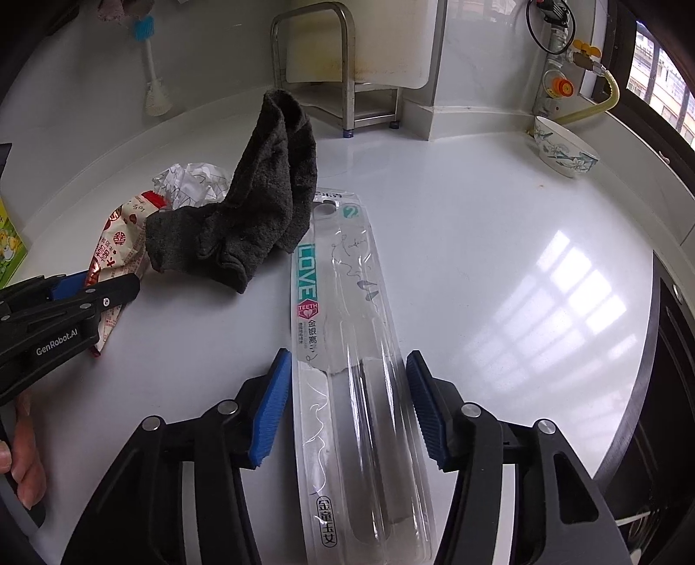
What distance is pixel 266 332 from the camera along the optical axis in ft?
0.443

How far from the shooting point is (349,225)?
17.6 centimetres

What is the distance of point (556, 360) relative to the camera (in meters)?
0.125

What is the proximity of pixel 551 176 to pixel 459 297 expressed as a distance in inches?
11.48

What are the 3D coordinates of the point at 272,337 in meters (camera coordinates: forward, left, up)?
(0.133, 0.040, -0.021)

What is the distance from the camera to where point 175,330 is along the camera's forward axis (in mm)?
133

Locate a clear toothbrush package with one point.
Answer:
(343, 304)

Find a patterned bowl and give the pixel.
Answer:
(565, 148)

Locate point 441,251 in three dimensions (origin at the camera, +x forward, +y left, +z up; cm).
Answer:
(16.8, -6.2, 3.0)

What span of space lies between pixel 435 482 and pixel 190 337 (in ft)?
0.481

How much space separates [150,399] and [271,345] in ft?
0.262

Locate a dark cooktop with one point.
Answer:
[669,391]

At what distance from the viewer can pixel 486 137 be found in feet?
0.991

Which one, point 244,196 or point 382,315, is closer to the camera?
point 244,196

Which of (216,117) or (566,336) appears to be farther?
(216,117)

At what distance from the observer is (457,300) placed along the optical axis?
148mm

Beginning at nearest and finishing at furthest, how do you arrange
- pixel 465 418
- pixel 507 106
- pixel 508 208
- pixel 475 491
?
pixel 475 491
pixel 465 418
pixel 508 208
pixel 507 106

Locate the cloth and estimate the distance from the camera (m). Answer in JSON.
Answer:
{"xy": [261, 209], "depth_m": 0.122}

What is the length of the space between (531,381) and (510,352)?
0.072ft

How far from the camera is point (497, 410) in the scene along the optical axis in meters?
0.112

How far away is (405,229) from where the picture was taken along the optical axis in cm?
17.9
